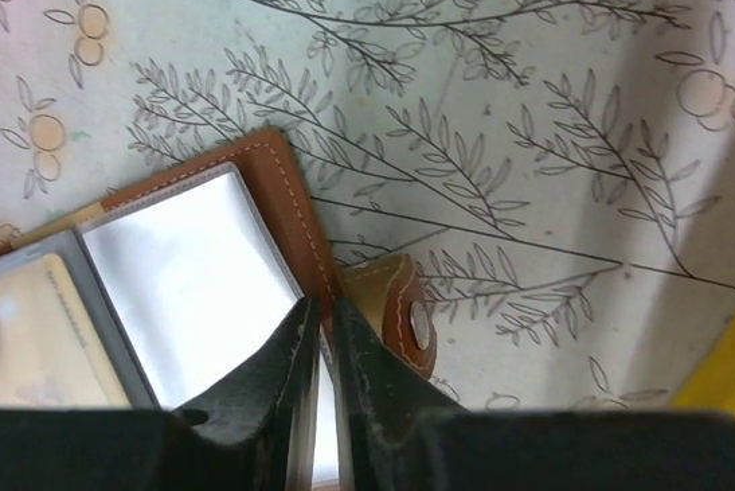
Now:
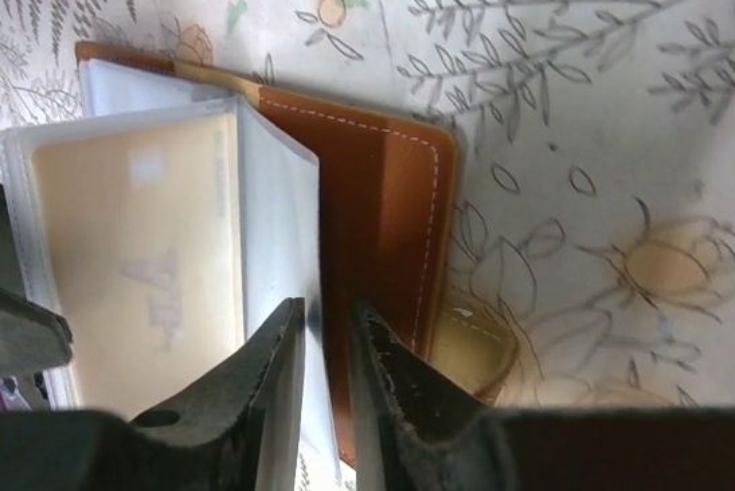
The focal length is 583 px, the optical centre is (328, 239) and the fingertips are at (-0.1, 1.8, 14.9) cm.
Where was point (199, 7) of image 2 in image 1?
[12, 209]
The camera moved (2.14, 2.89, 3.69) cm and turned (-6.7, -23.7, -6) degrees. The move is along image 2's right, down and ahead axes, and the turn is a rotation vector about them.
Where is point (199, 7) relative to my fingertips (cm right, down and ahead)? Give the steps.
Same point in image 1: (12, 209)
Lens distortion: small
With the camera's turn undone = (12, 209) rotated by (6.7, 23.7, 6) degrees = (285, 129)
Disparity in y = 129 - 7 = 122 px
Pixels from centre = 129 - 239 = -110 px
Depth = (focal length * move down - pixels from centre * move ahead) / disparity = (583 * 2.89 - (-110) * 3.69) / 122 = (1684.87 - (-405.9)) / 122 = 2090.77 / 122 = 17.1 cm
Right of the camera = (x - centre x) * depth / focal length = (199 - 328) * 17.1 / 583 = -3.8 cm
Down from the camera = (y - centre y) * depth / focal length = (7 - 239) * 17.1 / 583 = -6.8 cm
Offset = (right, down, depth) - fingertips = (-3.8, -6.8, 17.1) - (-0.1, 1.8, 14.9) = (-3.7, -8.6, 2.2) cm
If I closed now, would that point be between the fingertips? no
